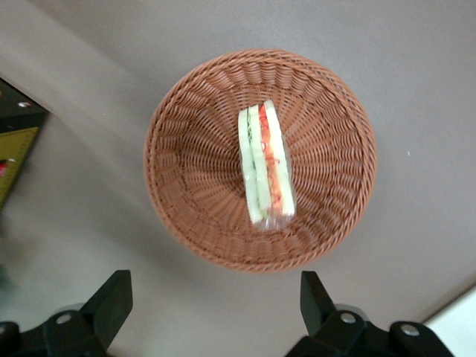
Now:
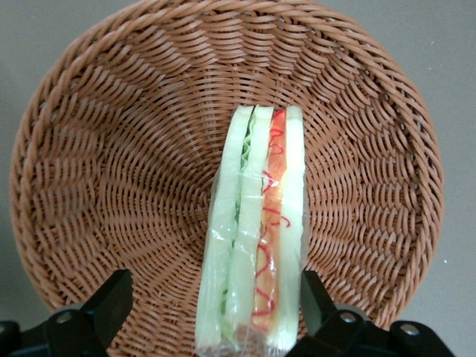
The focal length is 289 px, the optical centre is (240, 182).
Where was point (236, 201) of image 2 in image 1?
[252, 160]
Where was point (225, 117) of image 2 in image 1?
[236, 118]
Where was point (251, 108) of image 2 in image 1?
[246, 110]
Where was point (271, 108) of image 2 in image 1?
[256, 106]
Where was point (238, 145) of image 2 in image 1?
[245, 133]
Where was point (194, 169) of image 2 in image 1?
[230, 152]
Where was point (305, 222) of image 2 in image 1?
[287, 158]
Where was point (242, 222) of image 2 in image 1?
[257, 168]
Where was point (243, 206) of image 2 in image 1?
[255, 161]
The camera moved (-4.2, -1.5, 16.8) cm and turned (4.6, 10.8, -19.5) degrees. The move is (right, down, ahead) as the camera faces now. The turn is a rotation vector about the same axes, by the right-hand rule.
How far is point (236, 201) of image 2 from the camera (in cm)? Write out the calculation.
In image 1: (252, 160)
Lens distortion: small
Without the rotation = (252, 160) rotated by (-4.6, -10.8, 19.5) degrees = (201, 179)
Disparity in x = 201 − 236 = -35 px
Pixels from centre = 201 − 240 = -39 px
Depth = (focal length × move right − pixels from centre × move ahead) / disparity = (289 × (-4.2) − (-39) × 16.8) / (-35) = (-1213.8 − (-655.2)) / (-35) = -558.6 / (-35) = 16.0 cm
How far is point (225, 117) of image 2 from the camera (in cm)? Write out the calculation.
In image 1: (236, 118)
Lens distortion: small
Without the rotation = (236, 118) rotated by (-4.6, -10.8, 19.5) degrees = (200, 134)
Disparity in x = 200 − 225 = -25 px
Pixels from centre = 200 − 240 = -40 px
Depth = (focal length × move right − pixels from centre × move ahead) / disparity = (289 × (-4.2) − (-40) × 16.8) / (-25) = (-1213.8 − (-672)) / (-25) = -541.8 / (-25) = 21.7 cm
